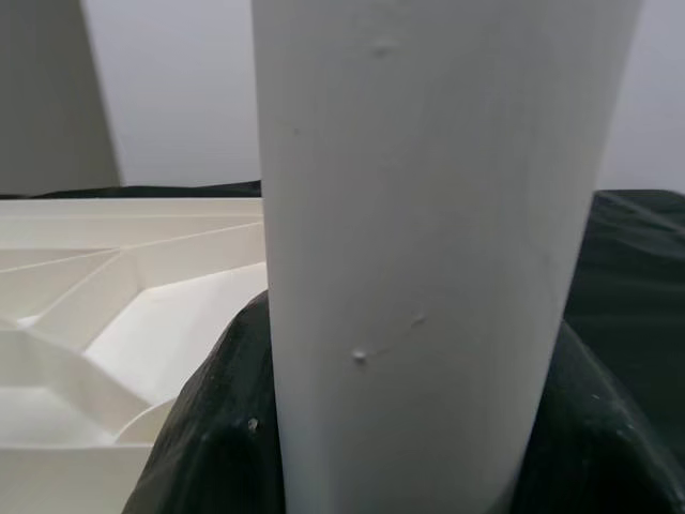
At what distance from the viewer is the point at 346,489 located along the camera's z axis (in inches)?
2.32

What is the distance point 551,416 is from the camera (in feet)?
0.186

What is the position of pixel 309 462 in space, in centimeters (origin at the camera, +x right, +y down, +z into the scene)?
(-0.4, 2.9, 6.0)

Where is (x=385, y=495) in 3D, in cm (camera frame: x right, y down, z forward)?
(0.6, 3.3, 5.8)

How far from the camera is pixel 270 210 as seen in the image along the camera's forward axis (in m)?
0.058

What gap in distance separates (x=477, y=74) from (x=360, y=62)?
0.51 inches

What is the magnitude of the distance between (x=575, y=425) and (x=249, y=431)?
41 millimetres

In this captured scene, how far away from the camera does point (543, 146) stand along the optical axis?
0.168ft

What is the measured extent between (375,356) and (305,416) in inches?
0.53

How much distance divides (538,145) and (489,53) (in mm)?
12

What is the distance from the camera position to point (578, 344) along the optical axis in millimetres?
64

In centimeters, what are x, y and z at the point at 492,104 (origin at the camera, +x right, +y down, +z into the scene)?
(1.7, -1.6, 4.8)

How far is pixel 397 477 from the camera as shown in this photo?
0.186 ft

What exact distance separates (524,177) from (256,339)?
4.4 cm

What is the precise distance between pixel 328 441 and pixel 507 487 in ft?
0.084

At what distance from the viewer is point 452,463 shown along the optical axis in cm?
5.6

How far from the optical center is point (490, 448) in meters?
0.056

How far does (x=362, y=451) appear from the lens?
57mm
